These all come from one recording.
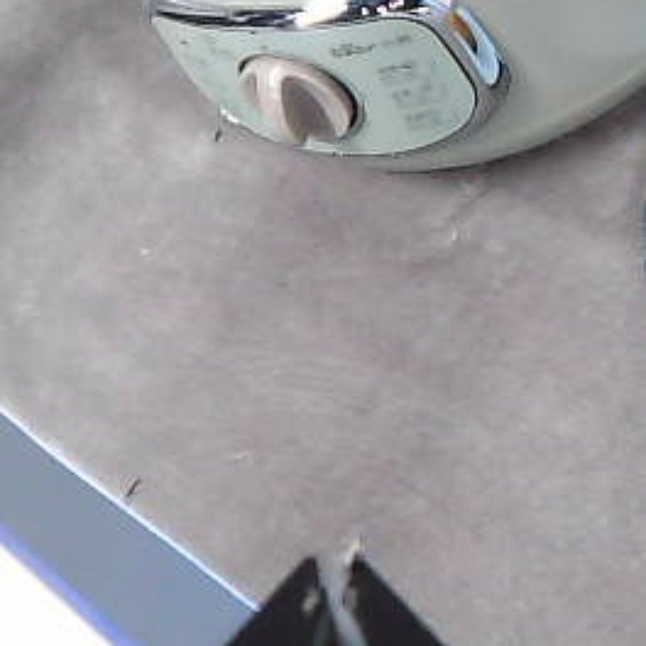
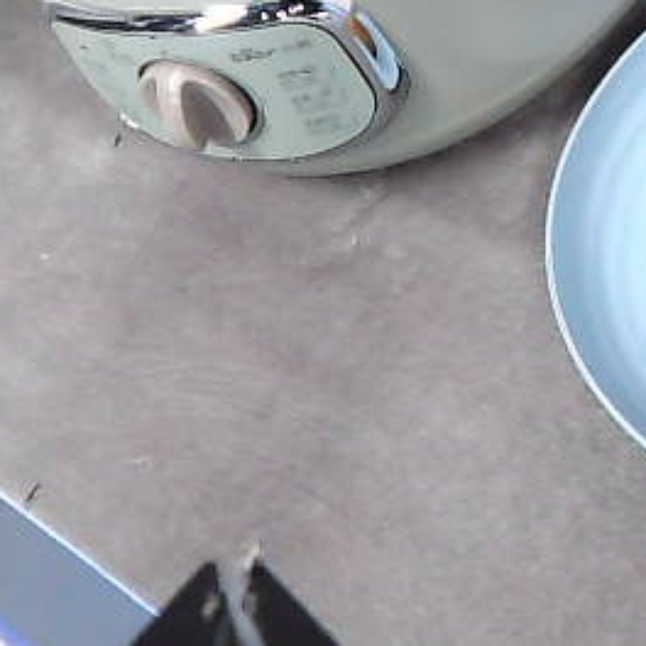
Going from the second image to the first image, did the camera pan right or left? Left.
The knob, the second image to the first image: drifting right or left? Right.
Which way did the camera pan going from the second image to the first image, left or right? Left.
